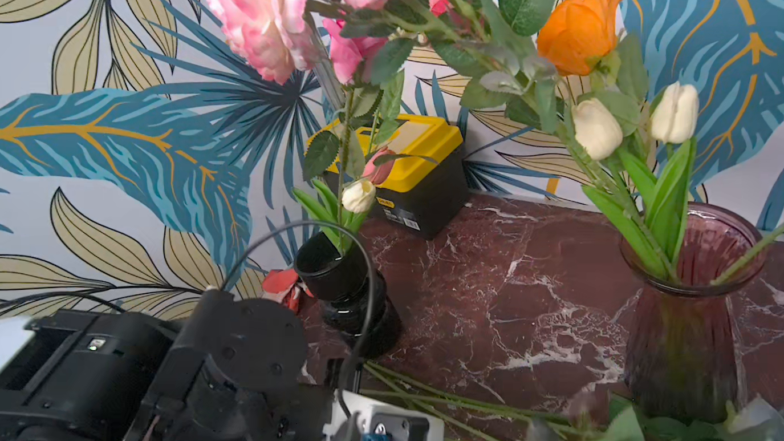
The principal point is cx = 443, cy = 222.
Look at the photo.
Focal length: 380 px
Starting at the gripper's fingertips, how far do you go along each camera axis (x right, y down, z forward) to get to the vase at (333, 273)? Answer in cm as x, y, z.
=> (-13.8, 1.8, 40.2)
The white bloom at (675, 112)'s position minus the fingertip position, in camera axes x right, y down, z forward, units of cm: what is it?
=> (17.8, -12.5, 19.6)
